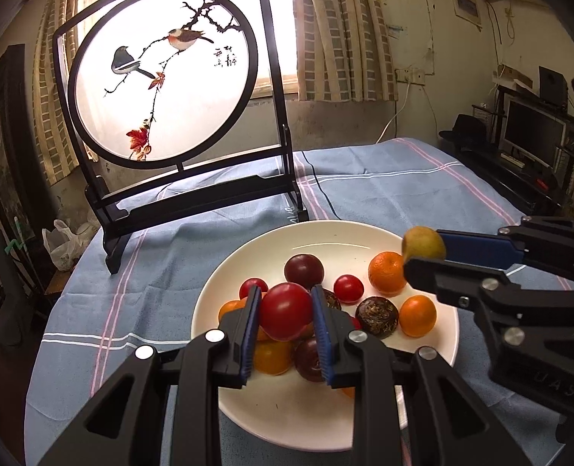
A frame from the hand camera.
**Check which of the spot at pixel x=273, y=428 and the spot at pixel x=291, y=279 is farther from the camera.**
the spot at pixel x=291, y=279

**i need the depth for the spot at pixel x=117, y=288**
28.0 cm

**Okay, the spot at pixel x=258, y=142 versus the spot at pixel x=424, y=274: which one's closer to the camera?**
the spot at pixel x=424, y=274

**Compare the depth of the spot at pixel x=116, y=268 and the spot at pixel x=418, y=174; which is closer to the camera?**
the spot at pixel x=116, y=268

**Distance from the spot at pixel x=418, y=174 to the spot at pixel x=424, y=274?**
44.3 cm

